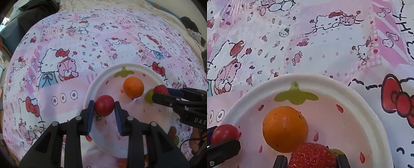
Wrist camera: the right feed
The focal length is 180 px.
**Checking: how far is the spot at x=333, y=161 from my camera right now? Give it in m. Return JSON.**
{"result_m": 0.097}

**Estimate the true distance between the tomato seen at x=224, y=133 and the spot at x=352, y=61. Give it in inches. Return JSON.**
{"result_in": 5.8}

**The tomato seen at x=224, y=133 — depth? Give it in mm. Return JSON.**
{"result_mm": 160}

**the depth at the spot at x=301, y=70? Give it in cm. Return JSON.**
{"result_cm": 19.9}

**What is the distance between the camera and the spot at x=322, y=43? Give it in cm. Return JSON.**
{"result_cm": 20.9}

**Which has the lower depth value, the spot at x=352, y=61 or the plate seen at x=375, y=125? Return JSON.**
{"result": "plate seen at x=375, y=125"}

